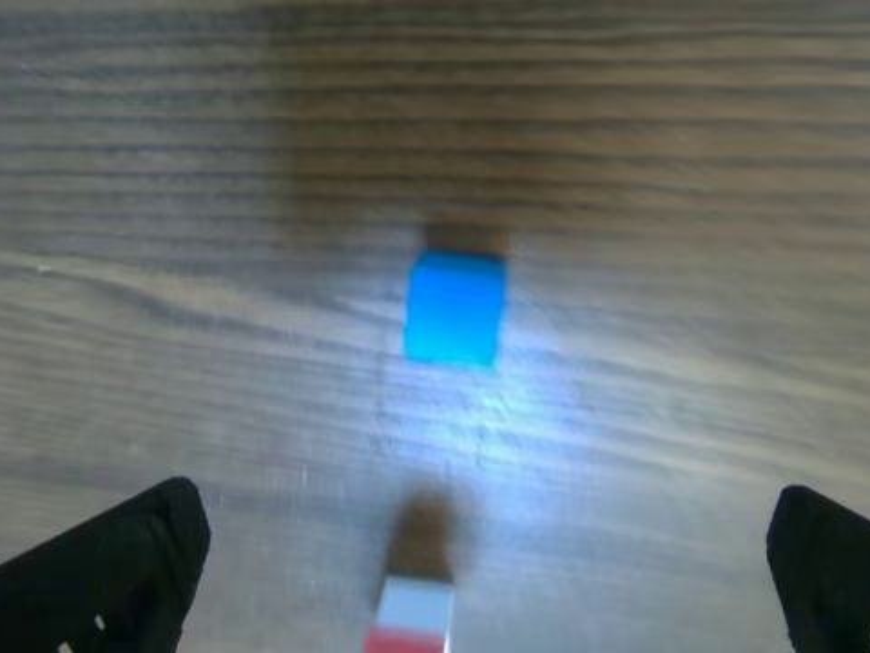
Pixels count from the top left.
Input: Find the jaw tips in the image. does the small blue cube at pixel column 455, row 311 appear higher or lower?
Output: higher
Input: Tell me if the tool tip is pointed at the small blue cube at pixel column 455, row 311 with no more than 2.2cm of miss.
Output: yes
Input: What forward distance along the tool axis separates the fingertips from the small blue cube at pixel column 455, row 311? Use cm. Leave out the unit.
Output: 6.9
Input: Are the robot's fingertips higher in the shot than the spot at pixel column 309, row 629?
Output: yes
